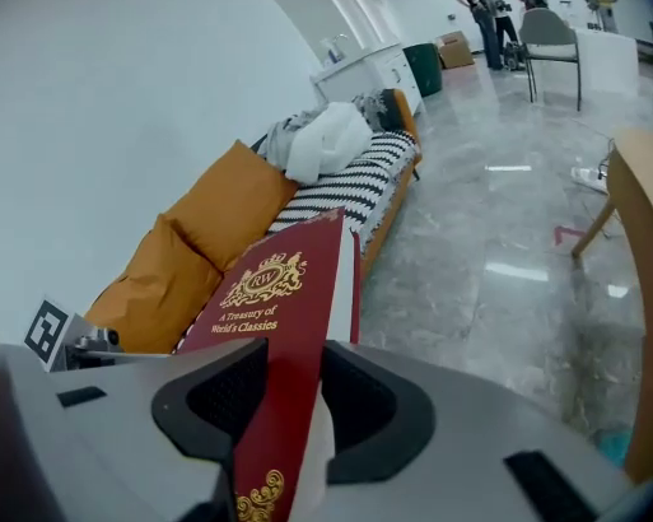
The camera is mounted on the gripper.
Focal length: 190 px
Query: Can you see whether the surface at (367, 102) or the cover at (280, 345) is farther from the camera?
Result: I'd go with the surface at (367, 102).
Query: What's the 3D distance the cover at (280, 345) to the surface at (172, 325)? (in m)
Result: I get 0.674 m.
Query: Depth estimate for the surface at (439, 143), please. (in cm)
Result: It's roughly 119.8 cm from the lens.
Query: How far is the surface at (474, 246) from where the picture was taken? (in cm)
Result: The camera is 68.0 cm from the surface at (474, 246).
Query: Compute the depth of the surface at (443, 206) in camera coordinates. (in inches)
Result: The surface at (443, 206) sits about 34.0 in away.
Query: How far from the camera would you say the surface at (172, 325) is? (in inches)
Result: It's 20.9 in away.
